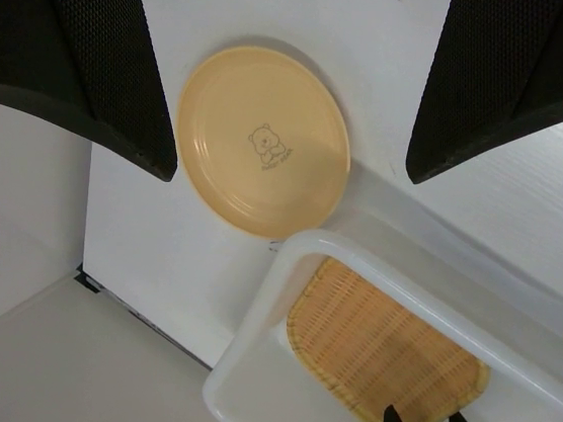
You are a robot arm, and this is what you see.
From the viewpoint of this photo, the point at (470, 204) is 35.3 cm away.
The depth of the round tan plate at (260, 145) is 42.4 cm.
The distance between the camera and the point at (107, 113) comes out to 8.8 cm.
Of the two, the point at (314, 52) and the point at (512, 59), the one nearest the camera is the point at (512, 59).
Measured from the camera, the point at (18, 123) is 46.6 cm away.
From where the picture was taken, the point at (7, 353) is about 57.3 cm away.
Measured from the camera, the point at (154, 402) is 59.7 cm away.
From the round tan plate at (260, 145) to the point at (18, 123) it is 29.4 cm.
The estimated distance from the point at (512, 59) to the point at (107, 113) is 8.8 cm.
